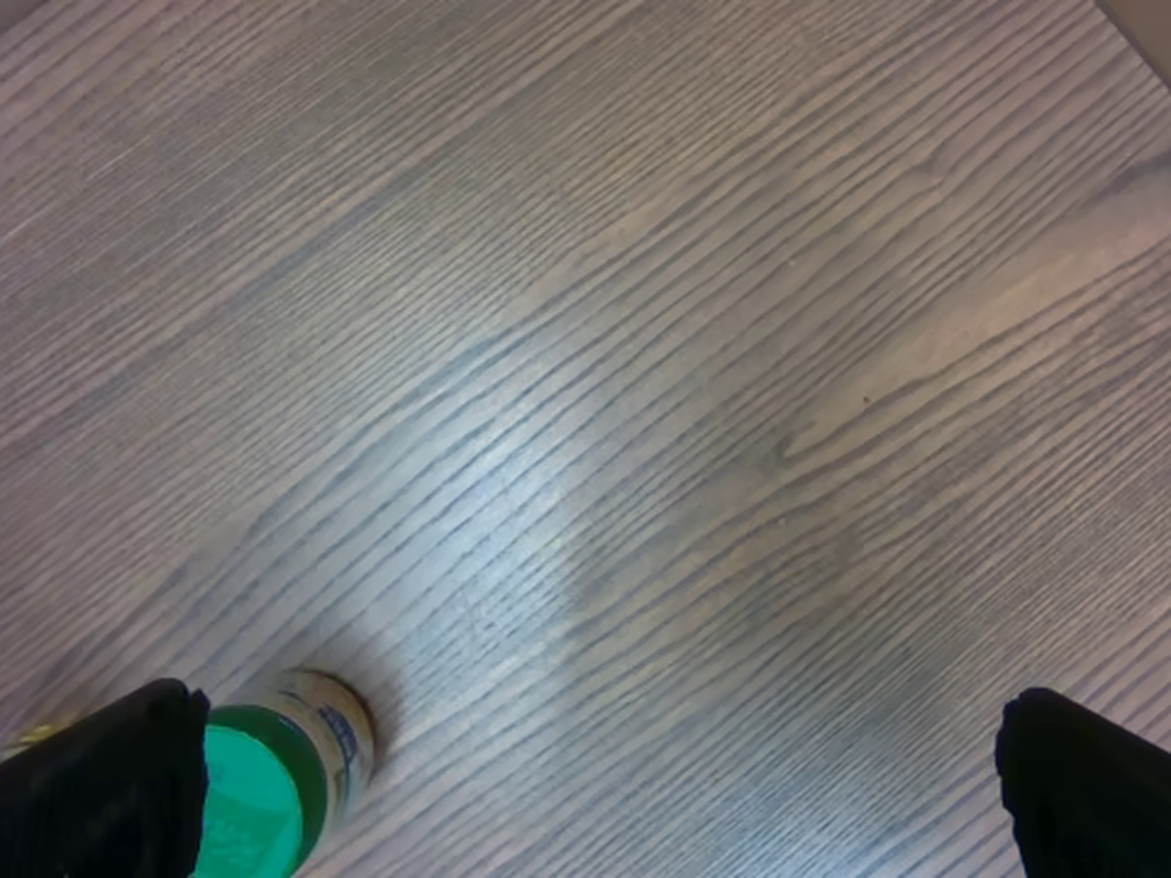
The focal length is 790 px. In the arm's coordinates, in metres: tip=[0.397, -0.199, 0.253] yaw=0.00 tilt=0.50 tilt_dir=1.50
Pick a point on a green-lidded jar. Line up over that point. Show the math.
Green-lidded jar: pixel (291, 740)
Going straight down, the gripper lands at: (602, 555)
Error right in the picture ≈ -0.108 m
Error up in the picture ≈ -0.059 m
Picture right, in the arm's axes = (cos(yaw), sin(yaw)) = (cos(0.00), sin(0.00)) = (1.000, 0.000)
Picture up, in the arm's axes = (-sin(yaw), cos(yaw)) = (0.000, 1.000)
Move = error right × picture right + error up × picture up = -0.108 × (1.000, 0.000) + (-0.059) × (0.000, 1.000) = (-0.108, -0.059) m
New position = tip + move = (0.397, -0.199) + (-0.108, -0.059) = (0.289, -0.258) m
Distance to move = √((-0.108)² + (-0.059)²) = 0.123 m
Already lined up (within 0.02 m)? 0.123 ≥ 0.02, so no
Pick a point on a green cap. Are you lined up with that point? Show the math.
Green cap: pixel (252, 818)
Going straight down, the gripper lands at: (602, 555)
Error right in the picture ≈ -0.116 m
Error up in the picture ≈ -0.082 m
Picture right, in the arm's axes = (cos(yaw), sin(yaw)) = (cos(0.00), sin(0.00)) = (1.000, 0.000)
Picture up, in the arm's axes = (-sin(yaw), cos(yaw)) = (0.000, 1.000)
Move = error right × picture right + error up × picture up = -0.116 × (1.000, 0.000) + (-0.082) × (0.000, 1.000) = (-0.116, -0.082) m
New position = tip + move = (0.397, -0.199) + (-0.116, -0.082) = (0.281, -0.281) m
Distance to move = √((-0.116)² + (-0.082)²) = 0.142 m
Lined up (within 0.02 m)? 0.142 ≥ 0.02, so no
